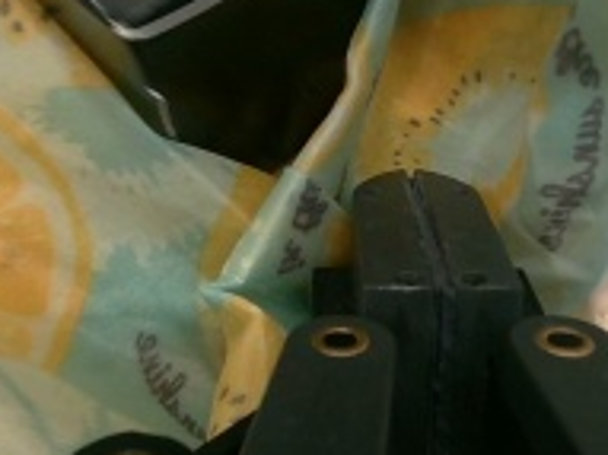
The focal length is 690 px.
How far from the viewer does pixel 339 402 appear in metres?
0.063

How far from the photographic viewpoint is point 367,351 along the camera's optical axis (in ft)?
0.229

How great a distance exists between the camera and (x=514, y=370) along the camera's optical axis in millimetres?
69

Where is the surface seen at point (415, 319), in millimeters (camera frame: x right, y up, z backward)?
(13, -10, -78)

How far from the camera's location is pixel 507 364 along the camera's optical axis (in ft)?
0.232

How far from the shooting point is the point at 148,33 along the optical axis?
7.7cm

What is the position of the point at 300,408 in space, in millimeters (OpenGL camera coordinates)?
(0, -16, -62)

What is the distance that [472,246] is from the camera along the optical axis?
8.4 cm

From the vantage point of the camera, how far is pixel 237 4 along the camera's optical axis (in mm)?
83

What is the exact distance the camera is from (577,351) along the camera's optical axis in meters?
0.069

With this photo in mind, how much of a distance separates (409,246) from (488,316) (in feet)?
0.044

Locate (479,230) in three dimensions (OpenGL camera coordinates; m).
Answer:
(0.022, 0.000, -0.087)

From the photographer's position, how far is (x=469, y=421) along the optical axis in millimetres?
80
